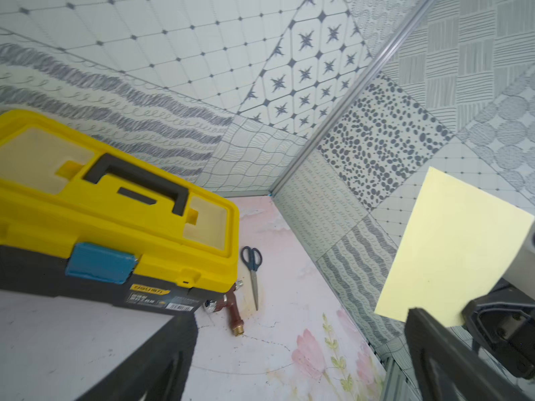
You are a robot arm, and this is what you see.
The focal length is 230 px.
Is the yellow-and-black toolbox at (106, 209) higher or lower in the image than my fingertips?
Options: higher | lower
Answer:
higher
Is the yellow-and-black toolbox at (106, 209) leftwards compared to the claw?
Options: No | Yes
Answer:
Yes
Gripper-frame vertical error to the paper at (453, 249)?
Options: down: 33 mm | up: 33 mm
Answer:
down: 33 mm
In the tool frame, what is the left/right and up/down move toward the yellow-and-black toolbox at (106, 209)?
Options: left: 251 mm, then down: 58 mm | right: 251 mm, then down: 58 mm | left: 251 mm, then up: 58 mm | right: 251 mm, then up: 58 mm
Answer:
left: 251 mm, then down: 58 mm
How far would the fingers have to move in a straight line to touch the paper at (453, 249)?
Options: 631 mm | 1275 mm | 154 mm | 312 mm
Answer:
154 mm
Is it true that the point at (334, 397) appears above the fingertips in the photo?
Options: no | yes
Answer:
no
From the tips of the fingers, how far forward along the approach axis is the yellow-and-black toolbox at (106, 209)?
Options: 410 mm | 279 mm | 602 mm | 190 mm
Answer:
190 mm
